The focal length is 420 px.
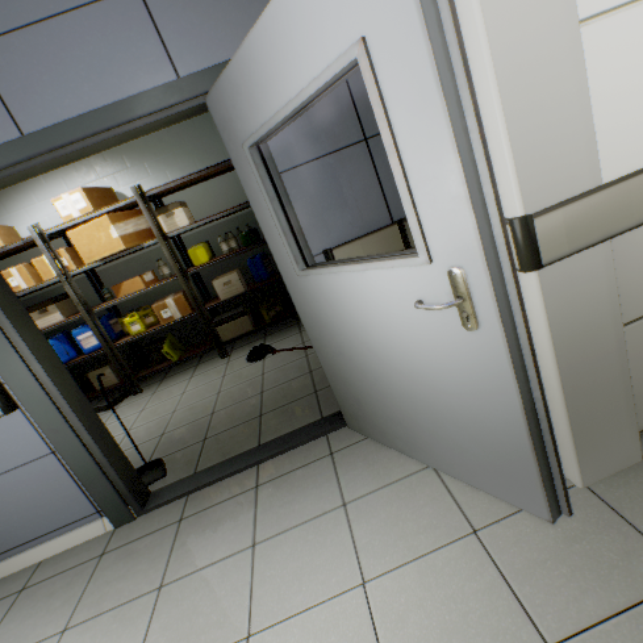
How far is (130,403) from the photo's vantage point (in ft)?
18.0

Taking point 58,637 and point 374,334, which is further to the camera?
point 58,637

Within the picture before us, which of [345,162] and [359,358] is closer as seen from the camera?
[359,358]

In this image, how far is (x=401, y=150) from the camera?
130 cm

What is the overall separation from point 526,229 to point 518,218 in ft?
0.14

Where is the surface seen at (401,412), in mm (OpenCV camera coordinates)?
(408, 459, 2046)

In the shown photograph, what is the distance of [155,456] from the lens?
3.62m

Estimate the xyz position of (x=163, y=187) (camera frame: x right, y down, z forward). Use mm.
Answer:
(-1800, -1533, 5208)

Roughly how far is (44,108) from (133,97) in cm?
43

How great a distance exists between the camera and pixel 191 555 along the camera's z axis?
7.33 ft

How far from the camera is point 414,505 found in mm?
1903

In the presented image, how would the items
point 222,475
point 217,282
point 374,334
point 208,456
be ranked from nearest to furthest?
1. point 374,334
2. point 222,475
3. point 208,456
4. point 217,282

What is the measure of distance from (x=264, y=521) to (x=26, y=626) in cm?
134

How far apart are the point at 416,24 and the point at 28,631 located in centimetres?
312

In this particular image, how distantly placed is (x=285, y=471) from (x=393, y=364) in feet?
3.85

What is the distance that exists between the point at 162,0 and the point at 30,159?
101 cm

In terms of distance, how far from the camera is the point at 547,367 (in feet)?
4.94

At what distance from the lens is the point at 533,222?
1.31m

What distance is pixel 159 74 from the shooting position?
2283 millimetres

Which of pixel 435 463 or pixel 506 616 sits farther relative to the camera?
pixel 435 463

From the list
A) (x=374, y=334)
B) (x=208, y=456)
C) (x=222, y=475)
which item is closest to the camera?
(x=374, y=334)

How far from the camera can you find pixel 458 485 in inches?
75.0

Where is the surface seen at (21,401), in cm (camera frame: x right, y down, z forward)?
(-170, 47, 255)
